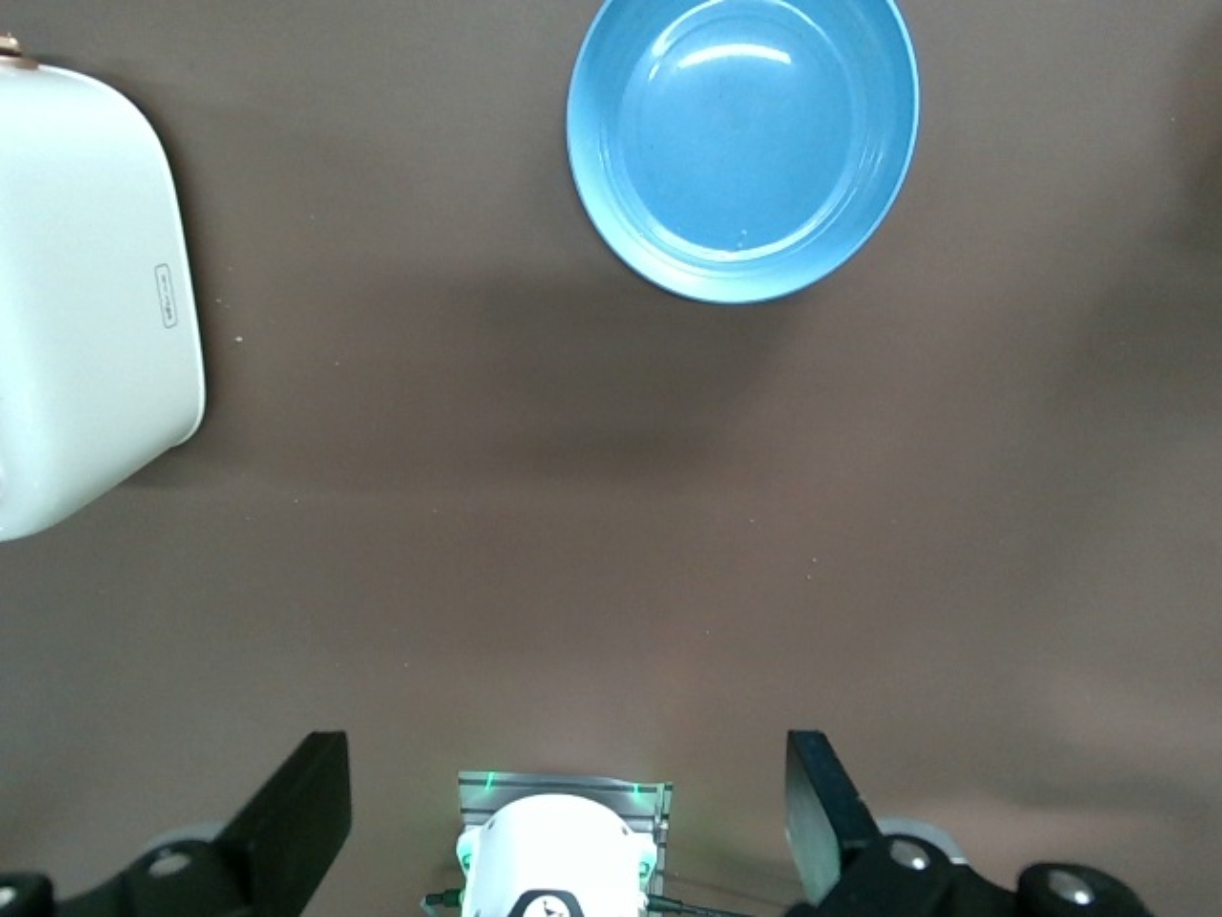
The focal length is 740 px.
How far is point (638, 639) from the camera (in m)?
0.60
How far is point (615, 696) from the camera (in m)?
0.63
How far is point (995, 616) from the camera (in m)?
0.59
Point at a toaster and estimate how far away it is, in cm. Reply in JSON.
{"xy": [79, 325], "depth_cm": 37.1}
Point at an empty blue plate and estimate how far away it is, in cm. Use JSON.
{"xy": [745, 140], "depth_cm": 43.7}
